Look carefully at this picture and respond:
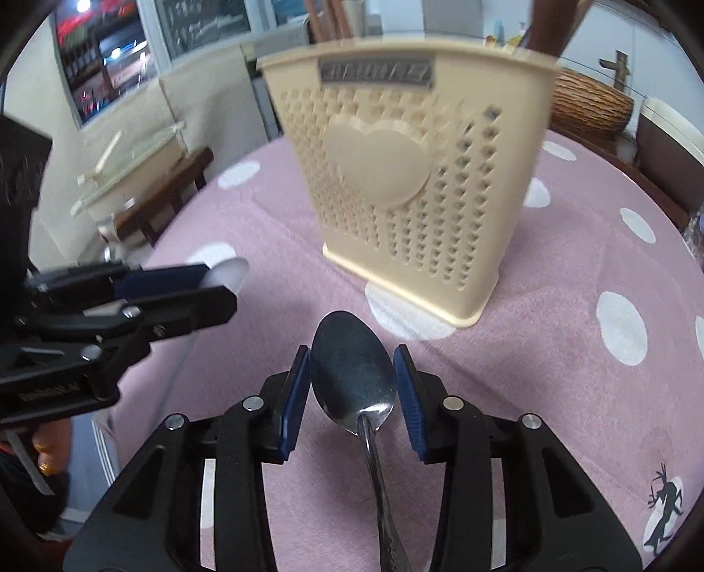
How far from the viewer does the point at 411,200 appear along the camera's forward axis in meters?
0.119

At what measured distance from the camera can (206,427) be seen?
0.069 metres

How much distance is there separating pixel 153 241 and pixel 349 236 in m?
0.451

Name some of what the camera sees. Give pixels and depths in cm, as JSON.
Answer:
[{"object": "metal spoon", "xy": [352, 374], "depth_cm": 10.9}]

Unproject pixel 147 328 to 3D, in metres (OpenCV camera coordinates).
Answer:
(-0.076, 0.016, 0.078)

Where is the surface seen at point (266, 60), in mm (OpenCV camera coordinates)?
(-43, -113, 96)

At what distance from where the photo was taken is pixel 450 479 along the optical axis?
50 mm

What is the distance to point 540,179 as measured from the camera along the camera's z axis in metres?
0.259

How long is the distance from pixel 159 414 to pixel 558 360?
0.287 m

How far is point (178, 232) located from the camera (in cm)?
28.9

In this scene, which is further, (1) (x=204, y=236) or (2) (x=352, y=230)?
(1) (x=204, y=236)

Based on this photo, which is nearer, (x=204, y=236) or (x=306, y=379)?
(x=306, y=379)

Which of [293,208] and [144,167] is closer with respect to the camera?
[293,208]

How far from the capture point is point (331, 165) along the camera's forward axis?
0.134 m

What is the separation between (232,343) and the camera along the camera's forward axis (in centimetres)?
18.1

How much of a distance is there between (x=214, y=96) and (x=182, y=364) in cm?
91.2

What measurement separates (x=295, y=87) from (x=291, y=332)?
0.150 m

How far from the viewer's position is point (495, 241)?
0.345ft
